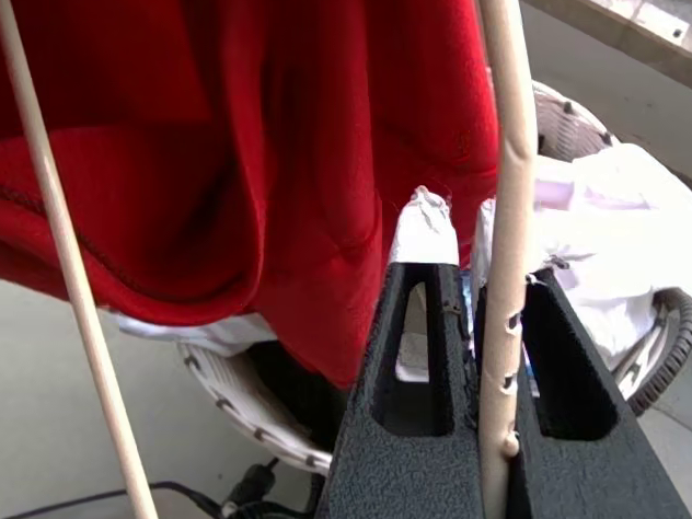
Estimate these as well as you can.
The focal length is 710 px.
Is pixel 657,10 nearer the camera than pixel 626,179, or is it the reverse? -> pixel 626,179
Hey, which is nearer the camera, pixel 196,497 or pixel 124,349? -> pixel 196,497
If you measured straight from the laundry basket @ 246,404 to pixel 657,10 with a ruler, what would you get? Answer in cm. Leave out the unit. -> 52.2
I want to know how far the laundry basket @ 246,404 is from the camera. Answer in cm. Leave out the unit. -> 54.4
what depth is pixel 227,451 at
Answer in cm. Leave out the unit. -> 84.2
Does pixel 214,361 appear deeper in the image than pixel 210,413? -> no
I need the actual distance from pixel 196,497 to pixel 210,413, not the on-screen one. Answer in cm. Leave out the unit. -> 25.5
Let me check the distance from pixel 124,349 to pixel 214,361. Answer in cm. Leave out the unit. -> 38.1
